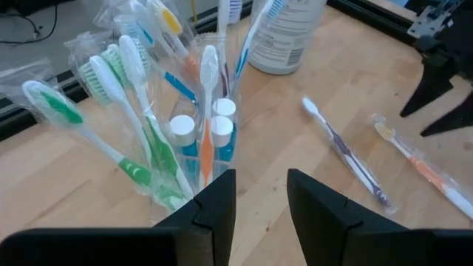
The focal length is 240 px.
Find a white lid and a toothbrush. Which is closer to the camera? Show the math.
White lid: at (181, 124), depth ≈ 21.2 cm
Toothbrush: at (360, 171), depth ≈ 31.3 cm
Depths: 21.2 < 31.3
Answer: white lid
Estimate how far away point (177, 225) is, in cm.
5.9
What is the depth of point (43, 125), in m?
0.30
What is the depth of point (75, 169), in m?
0.27
